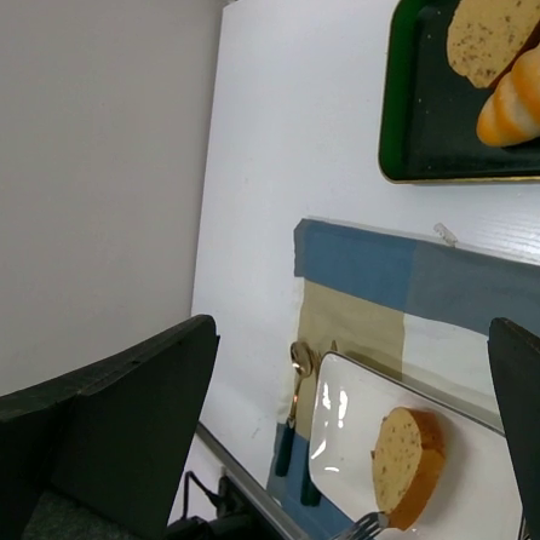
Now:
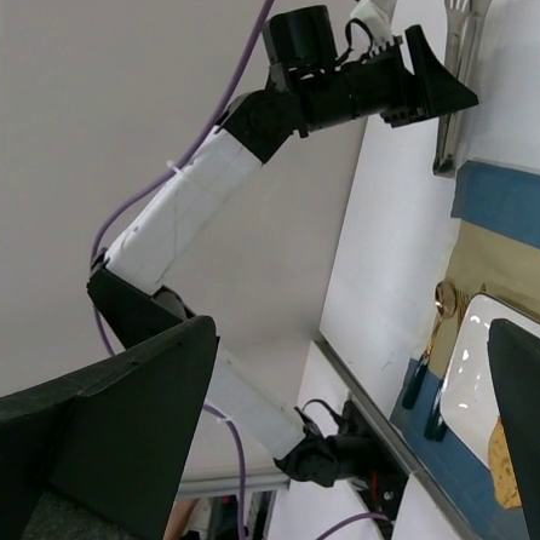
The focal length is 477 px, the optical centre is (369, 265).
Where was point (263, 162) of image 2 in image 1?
moved
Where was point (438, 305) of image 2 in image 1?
[296, 366]
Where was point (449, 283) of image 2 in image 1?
[302, 344]
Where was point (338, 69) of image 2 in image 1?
moved
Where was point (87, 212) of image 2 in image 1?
out of view
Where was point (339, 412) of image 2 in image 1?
[215, 490]
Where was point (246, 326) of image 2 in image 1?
hidden
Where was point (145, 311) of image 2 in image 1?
out of view
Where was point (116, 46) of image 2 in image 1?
out of view
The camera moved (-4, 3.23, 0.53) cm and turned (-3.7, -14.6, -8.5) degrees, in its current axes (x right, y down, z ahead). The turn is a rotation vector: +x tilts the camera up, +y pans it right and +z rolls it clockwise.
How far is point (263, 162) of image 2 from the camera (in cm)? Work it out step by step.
In image 1: it moved, so can't triangulate
Depth by eye ≈ 48.1 cm
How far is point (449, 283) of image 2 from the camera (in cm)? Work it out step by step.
In image 1: (302, 344)
Lens distortion: small
Without the rotation = (302, 344) rotated by (3.7, 14.6, 8.5) degrees = (415, 311)
Disparity in x = 415 - 449 = -34 px
Pixels from centre = 415 - 369 = 46 px
Depth = (focal length * move right - pixels from centre * move ahead) / disparity = (477 * (-4) - 46 * 0.53) / (-34) = (-1908 - 24.38) / (-34) = -1932.38 / (-34) = 56.8 cm
